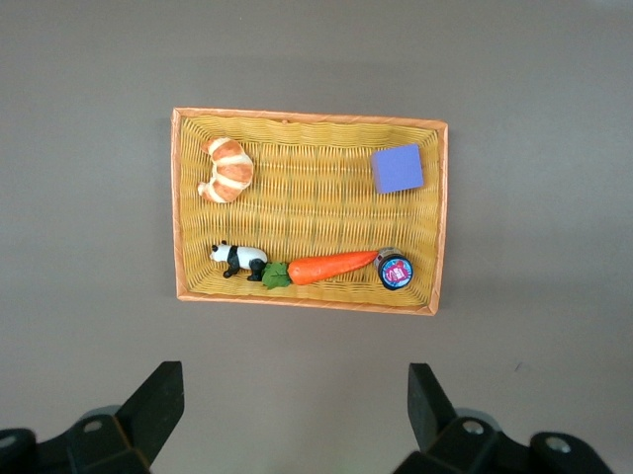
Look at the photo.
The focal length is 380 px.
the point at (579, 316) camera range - 629 millimetres
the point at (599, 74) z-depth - 584 millimetres
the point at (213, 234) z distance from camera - 621 millimetres
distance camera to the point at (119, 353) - 653 millimetres
